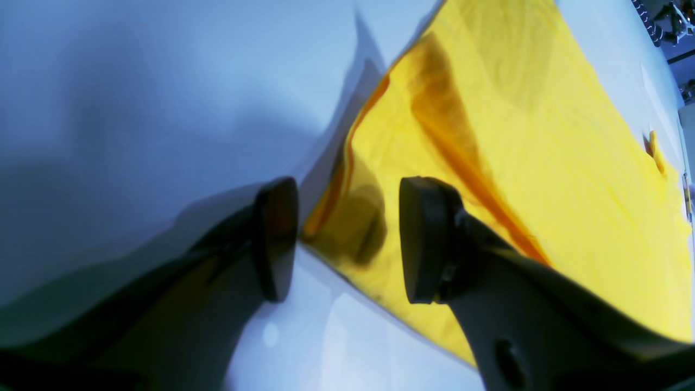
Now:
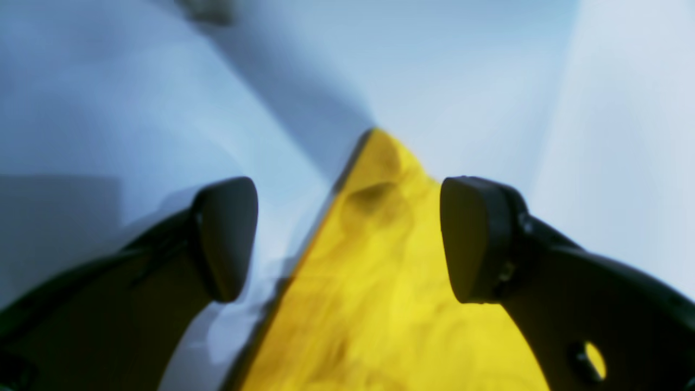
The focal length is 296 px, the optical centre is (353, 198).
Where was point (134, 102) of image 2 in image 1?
out of view
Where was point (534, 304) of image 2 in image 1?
on the gripper
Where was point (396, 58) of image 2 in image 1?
out of view
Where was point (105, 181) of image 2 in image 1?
out of view
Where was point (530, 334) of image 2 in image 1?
on the gripper
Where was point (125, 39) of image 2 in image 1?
out of view
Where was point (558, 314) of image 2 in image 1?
on the gripper
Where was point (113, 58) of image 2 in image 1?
out of view
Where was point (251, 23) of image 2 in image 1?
out of view
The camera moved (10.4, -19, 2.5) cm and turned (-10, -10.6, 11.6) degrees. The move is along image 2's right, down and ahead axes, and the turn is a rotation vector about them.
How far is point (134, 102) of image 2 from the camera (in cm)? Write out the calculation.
Match in image 1: out of view, so can't triangulate
Depth ≈ 12.9 cm
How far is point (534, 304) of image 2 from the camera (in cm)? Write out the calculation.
Match in image 1: it moves with the camera, so can't triangulate
Depth ≈ 7.0 cm
